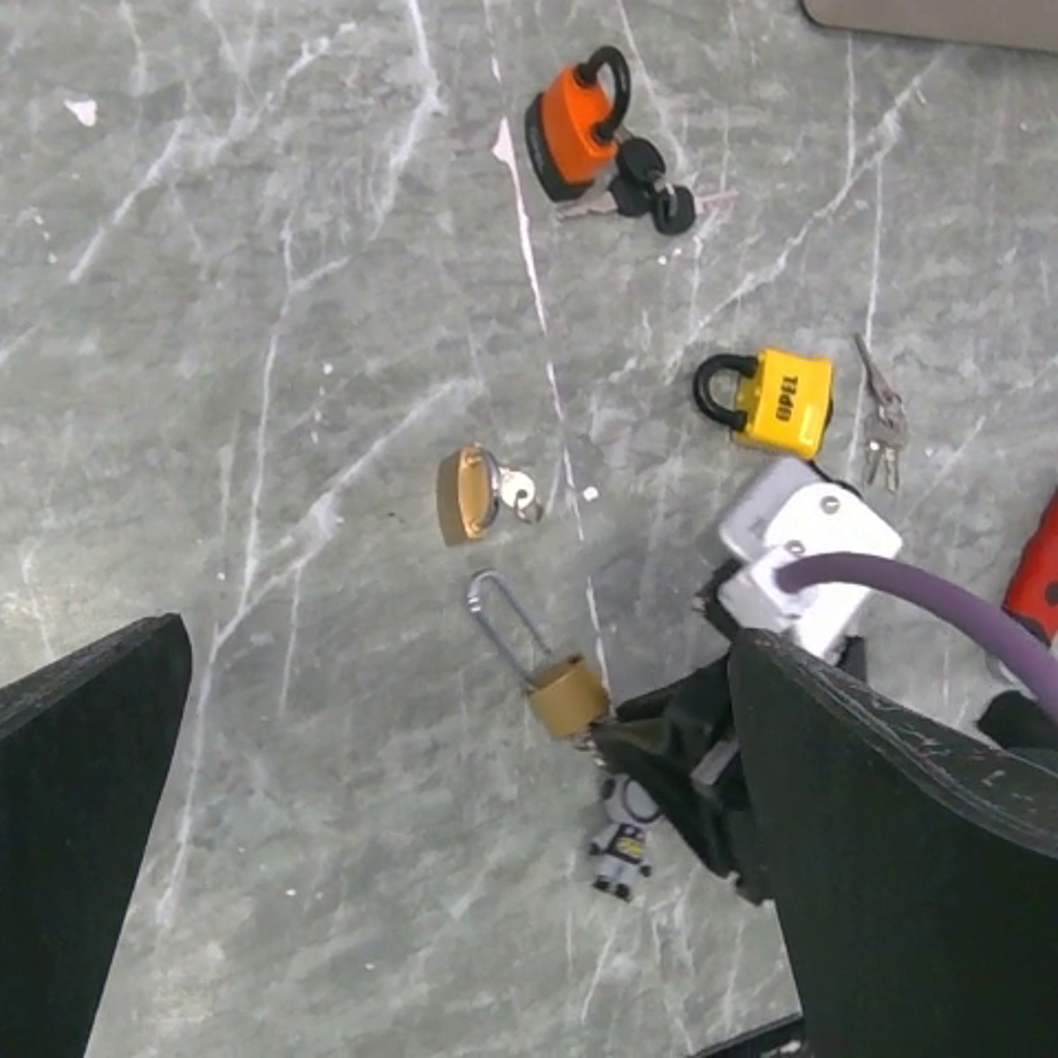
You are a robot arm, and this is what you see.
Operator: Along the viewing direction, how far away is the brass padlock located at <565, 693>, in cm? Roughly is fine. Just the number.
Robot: 40
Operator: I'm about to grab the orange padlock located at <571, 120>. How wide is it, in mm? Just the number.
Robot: 41
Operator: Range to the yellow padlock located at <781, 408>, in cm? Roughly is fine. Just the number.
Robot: 44
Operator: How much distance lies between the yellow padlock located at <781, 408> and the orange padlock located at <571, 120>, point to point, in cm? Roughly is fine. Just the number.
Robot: 16
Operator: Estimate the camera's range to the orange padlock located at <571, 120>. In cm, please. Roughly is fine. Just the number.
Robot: 40
